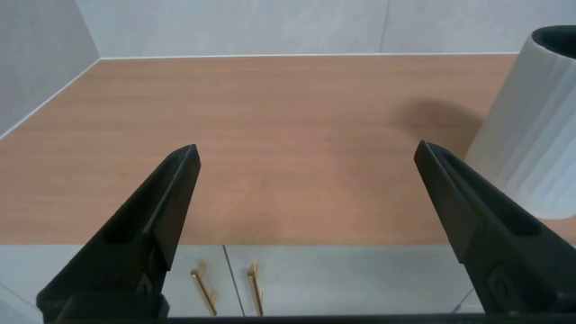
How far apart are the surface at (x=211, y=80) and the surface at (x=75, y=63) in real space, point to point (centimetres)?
Somewhere around 35.8 cm.
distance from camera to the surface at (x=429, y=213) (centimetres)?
Its depth is about 39.5 cm.
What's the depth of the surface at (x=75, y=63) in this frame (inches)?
Depth: 28.8 in.
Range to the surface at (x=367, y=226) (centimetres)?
That's 38.2 cm.
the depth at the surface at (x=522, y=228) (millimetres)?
About 82 mm from the camera.
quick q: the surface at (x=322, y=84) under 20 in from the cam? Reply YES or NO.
NO
